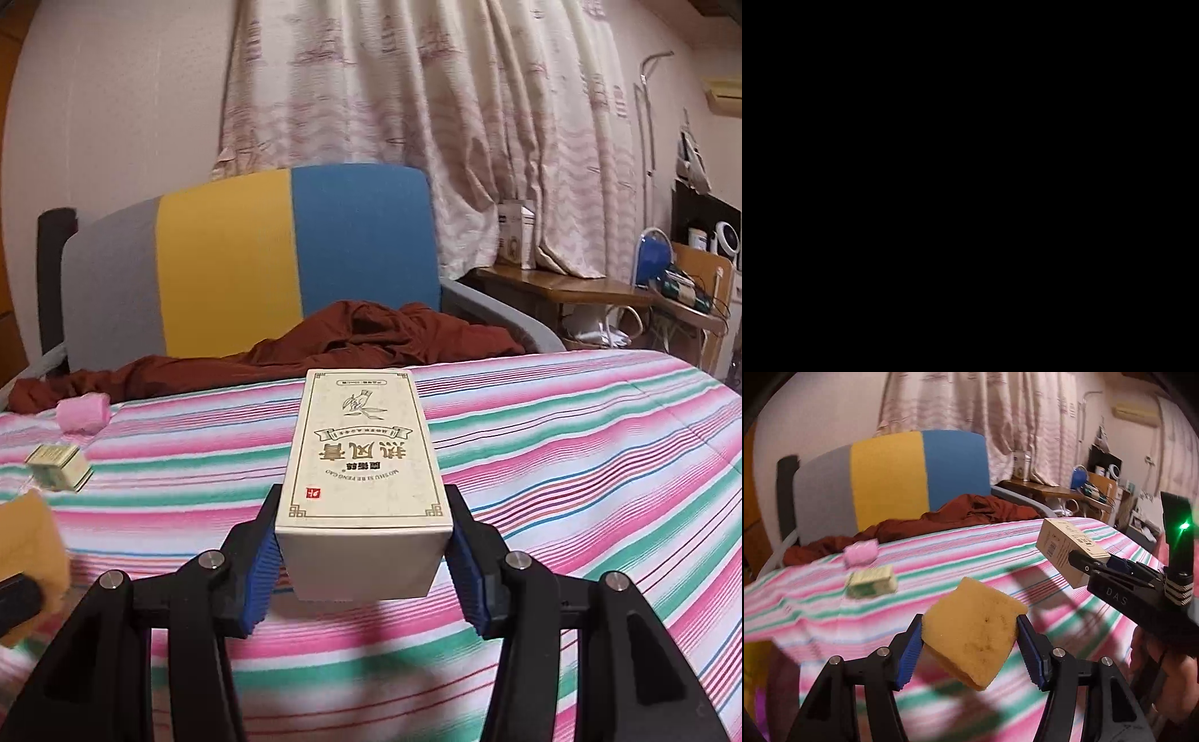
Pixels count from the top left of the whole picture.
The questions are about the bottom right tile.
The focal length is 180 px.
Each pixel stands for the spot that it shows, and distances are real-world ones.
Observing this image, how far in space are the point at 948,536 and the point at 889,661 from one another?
329mm

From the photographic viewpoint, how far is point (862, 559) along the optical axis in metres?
0.27

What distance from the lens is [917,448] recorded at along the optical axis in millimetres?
693

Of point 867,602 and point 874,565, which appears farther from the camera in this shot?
point 874,565

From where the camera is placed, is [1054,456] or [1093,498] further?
[1093,498]

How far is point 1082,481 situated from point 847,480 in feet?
7.11

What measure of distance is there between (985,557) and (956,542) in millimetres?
77

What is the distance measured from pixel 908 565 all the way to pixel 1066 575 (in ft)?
0.80

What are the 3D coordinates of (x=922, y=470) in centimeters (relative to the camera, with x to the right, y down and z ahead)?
(-23.7, -50.1, 74.4)

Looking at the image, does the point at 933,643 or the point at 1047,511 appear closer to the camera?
the point at 933,643

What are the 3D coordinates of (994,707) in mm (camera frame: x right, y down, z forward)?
(21, 118, 116)

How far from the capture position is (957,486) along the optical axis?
2.804 feet

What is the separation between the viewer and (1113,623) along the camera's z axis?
0.18 m

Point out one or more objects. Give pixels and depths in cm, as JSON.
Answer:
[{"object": "sponge", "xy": [974, 634], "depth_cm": 10.1}]

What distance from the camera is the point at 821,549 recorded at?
0.37 metres

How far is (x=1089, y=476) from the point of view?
156.1cm

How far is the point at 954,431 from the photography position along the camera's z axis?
29.24 inches

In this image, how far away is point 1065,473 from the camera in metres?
1.26
